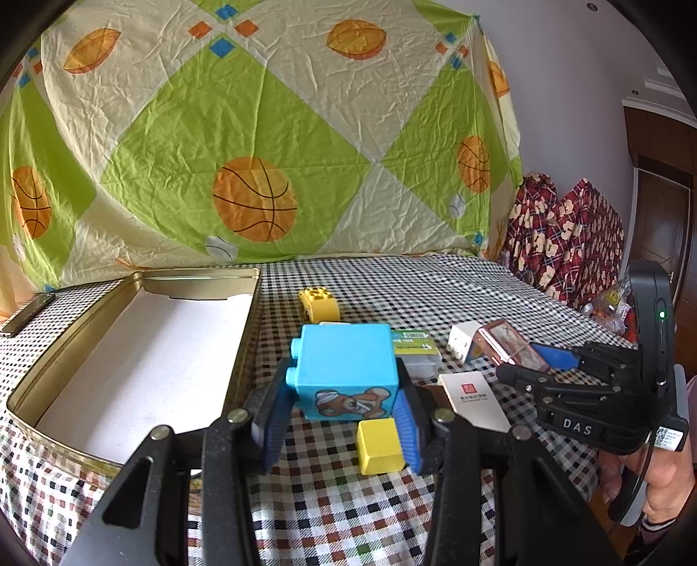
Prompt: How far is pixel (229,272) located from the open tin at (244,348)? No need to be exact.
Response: About 7 inches

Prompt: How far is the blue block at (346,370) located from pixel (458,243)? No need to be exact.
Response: About 26 inches

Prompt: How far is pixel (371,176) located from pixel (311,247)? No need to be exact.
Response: About 8 inches

